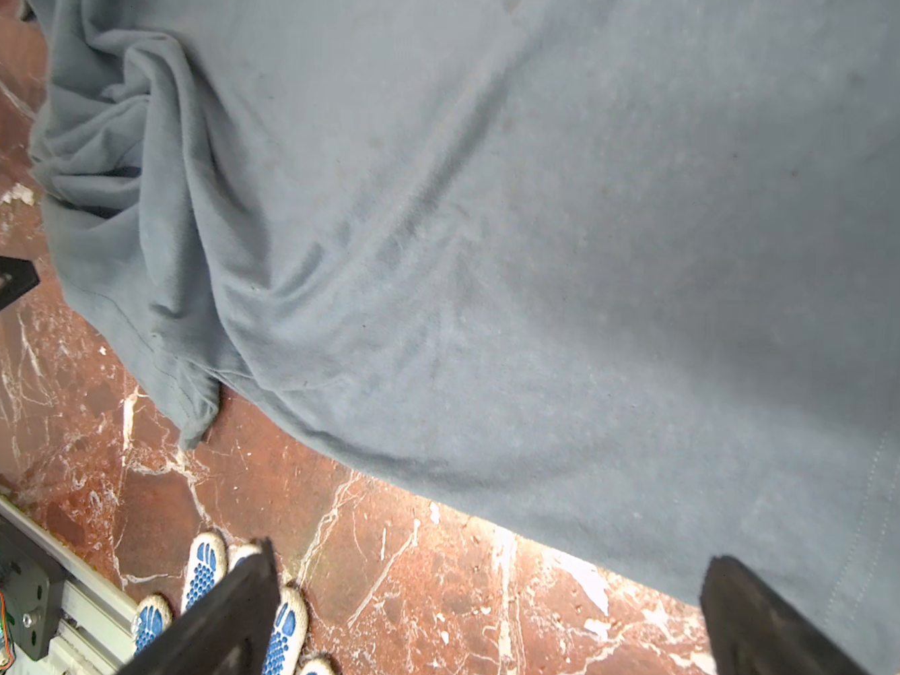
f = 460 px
What is the current distance between the fingertips and the grey cloth at (x=575, y=199)?
a. 3 inches
b. 10 inches
c. 6 inches
d. 2 inches
Answer: c
